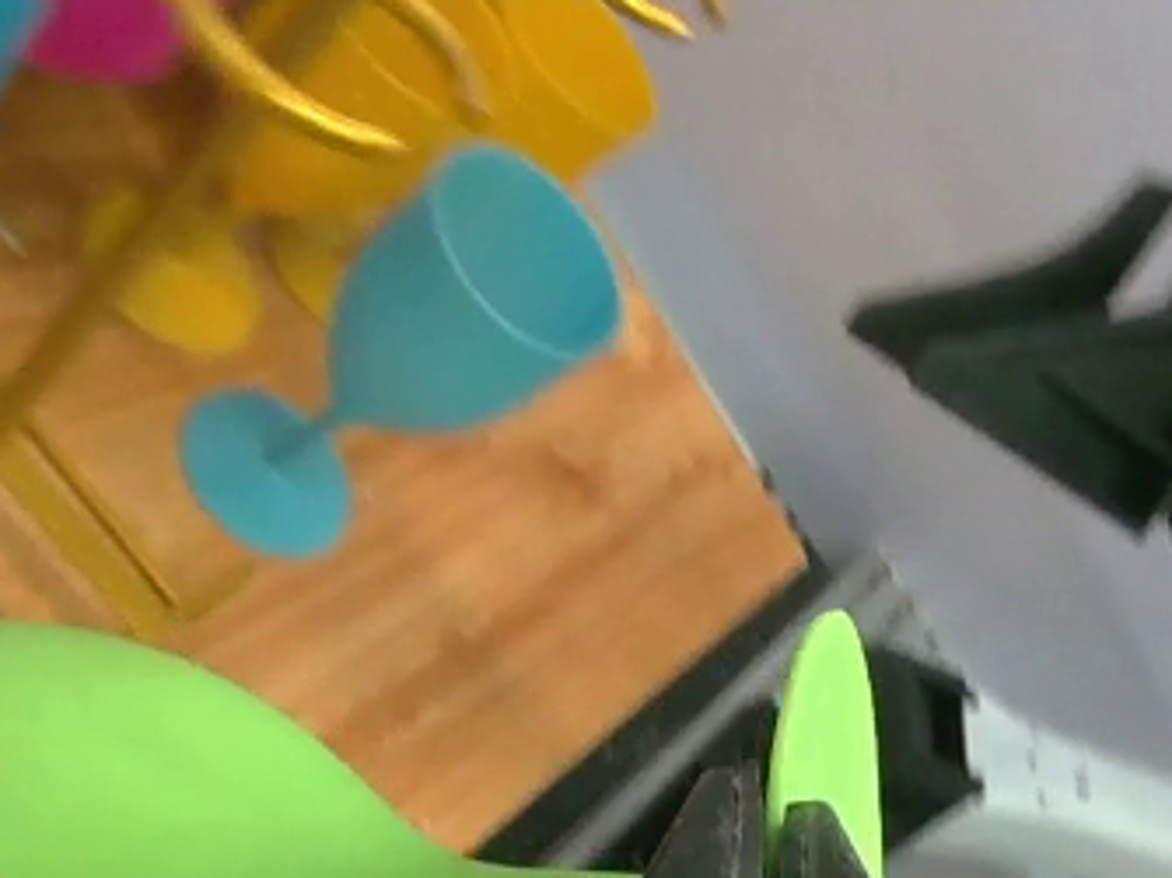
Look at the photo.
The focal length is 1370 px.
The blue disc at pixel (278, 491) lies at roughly 54.8 cm from the camera.
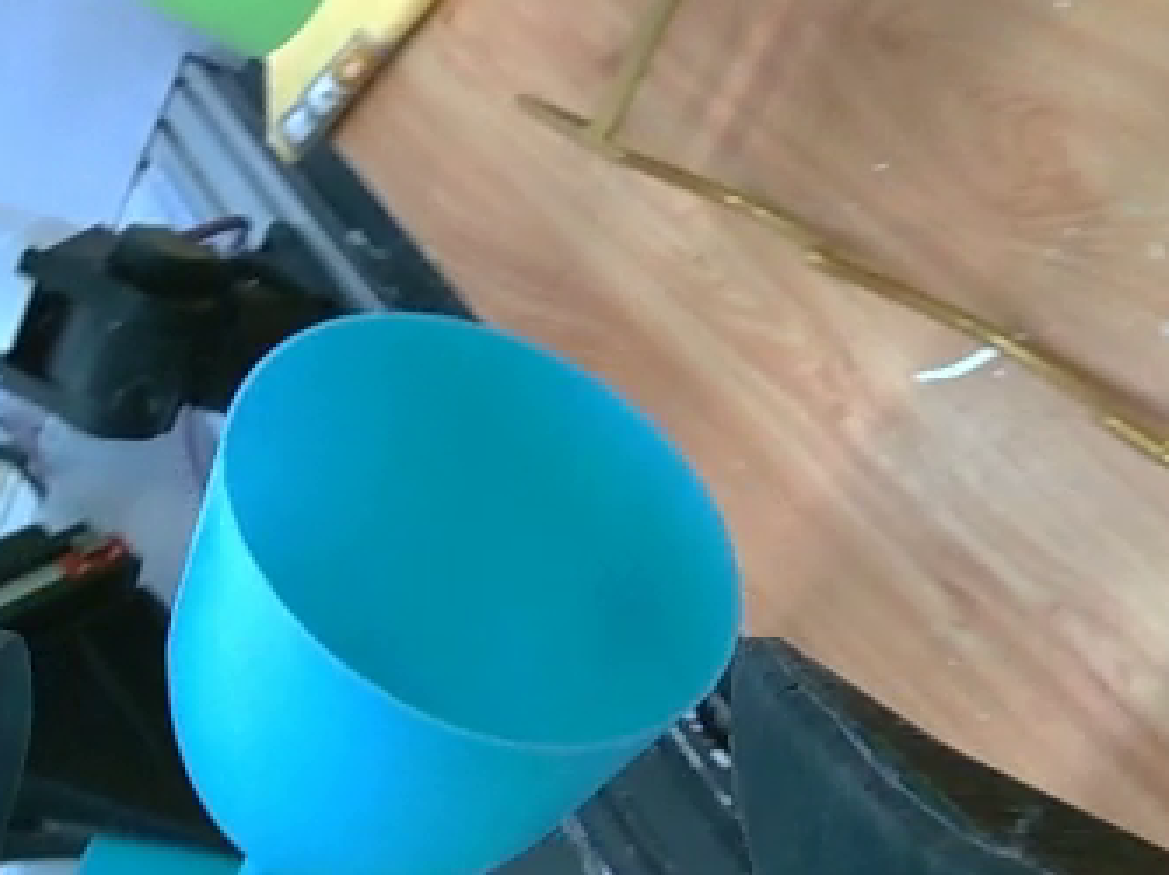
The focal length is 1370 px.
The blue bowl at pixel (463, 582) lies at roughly 22.5 cm from the camera.
